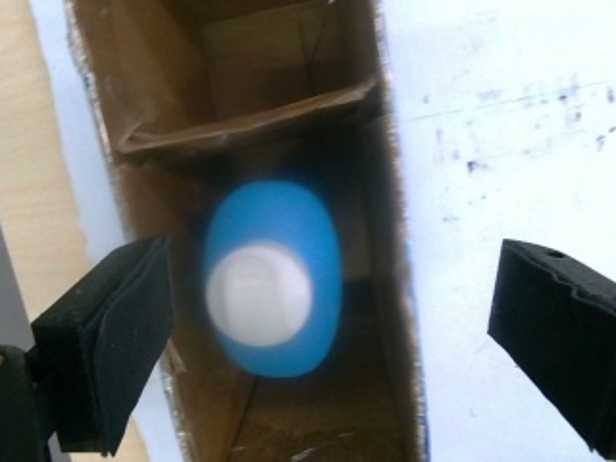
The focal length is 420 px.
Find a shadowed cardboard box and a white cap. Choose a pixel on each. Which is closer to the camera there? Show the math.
Shadowed cardboard box: pixel (239, 83), depth ~ 30.2 cm
White cap: pixel (258, 285), depth ~ 13.0 cm
Comparison: 13.0 < 30.2
Answer: white cap
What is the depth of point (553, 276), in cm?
7.9
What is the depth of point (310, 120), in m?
0.175
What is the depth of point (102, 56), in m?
0.159
